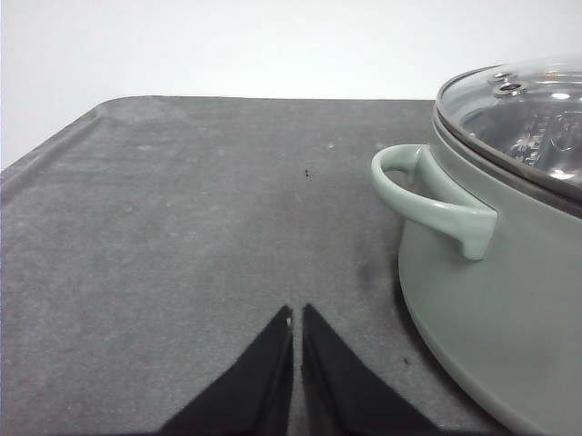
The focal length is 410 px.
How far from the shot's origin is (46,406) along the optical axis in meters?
0.232

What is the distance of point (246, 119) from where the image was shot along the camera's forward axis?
0.640 metres

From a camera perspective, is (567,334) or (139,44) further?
(139,44)

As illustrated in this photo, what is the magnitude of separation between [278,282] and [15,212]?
28.1cm

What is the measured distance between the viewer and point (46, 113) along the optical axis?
2.448 feet

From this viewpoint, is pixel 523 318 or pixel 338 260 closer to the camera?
pixel 523 318

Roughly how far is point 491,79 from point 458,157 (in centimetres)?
12.6

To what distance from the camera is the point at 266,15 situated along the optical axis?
25.88 inches

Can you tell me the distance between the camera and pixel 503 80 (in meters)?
0.285

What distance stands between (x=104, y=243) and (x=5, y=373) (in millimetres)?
133

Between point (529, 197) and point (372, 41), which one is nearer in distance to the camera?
point (529, 197)

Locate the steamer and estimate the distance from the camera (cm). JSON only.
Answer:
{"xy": [509, 273], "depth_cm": 16.8}

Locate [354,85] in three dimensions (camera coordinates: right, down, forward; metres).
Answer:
(0.088, -0.225, 0.708)

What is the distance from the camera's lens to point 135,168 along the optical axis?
0.489 metres

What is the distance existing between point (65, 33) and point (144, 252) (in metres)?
0.532

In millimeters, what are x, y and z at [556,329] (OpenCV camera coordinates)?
(97, 43, 158)

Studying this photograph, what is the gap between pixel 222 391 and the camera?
0.080m

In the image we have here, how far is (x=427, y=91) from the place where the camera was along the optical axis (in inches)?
27.90
